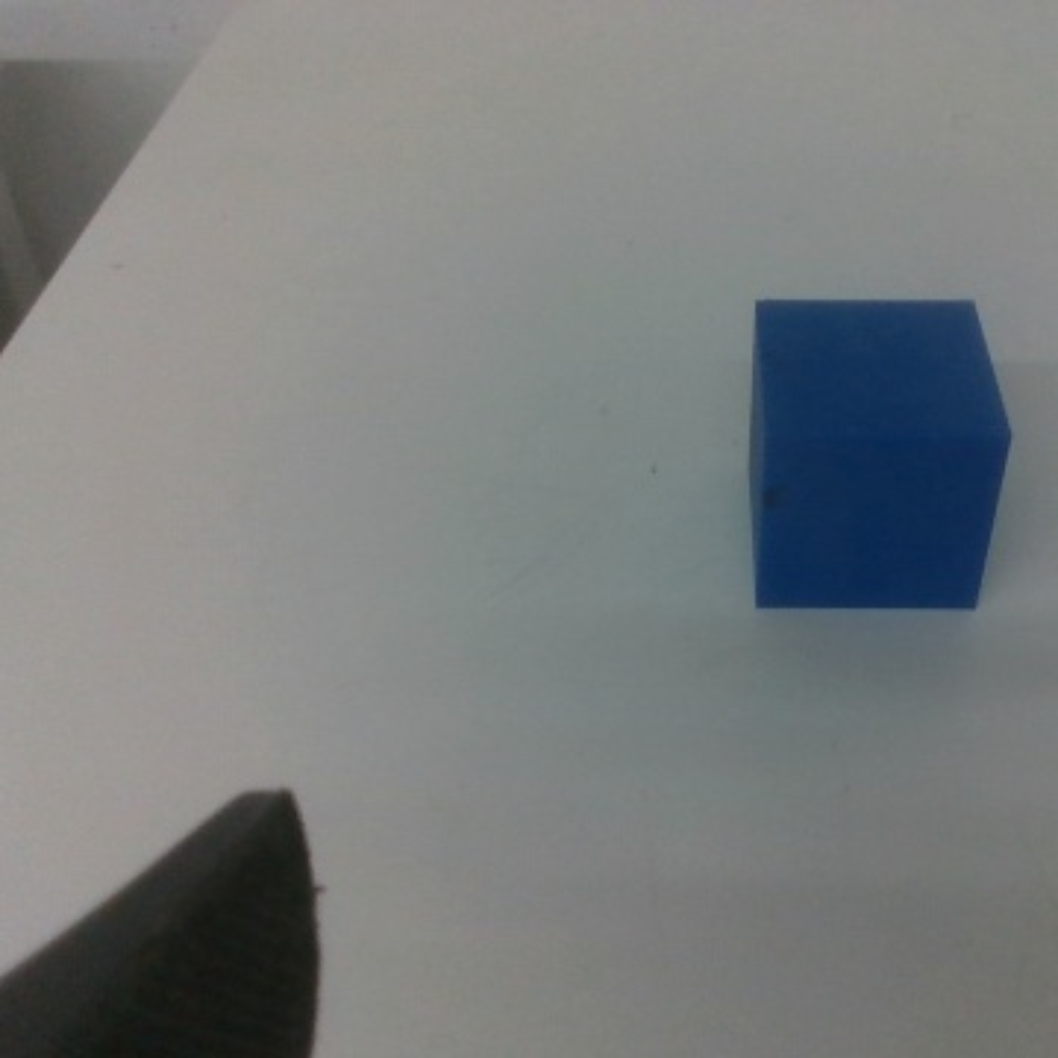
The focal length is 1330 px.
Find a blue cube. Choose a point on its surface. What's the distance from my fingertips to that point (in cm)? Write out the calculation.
Where the fingertips would meet: pixel (738, 855), depth ≈ 11.9 cm
Blue cube: pixel (880, 421), depth ≈ 25.6 cm
Ahead = object depth - fingertip depth = 25.6 - 11.9 = 13.7 cm
Right of the fingertips ≈ 3.2 cm
Down from the fingertips ≈ -5.1 cm
Distance = sqrt(ahead^2 + right^2 + down^2) = sqrt(13.7^2 + 3.2^2 + (-5.1)^2) = 15.0 cm
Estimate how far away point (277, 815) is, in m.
0.108
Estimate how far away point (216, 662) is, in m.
0.279
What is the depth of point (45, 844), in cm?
24.7
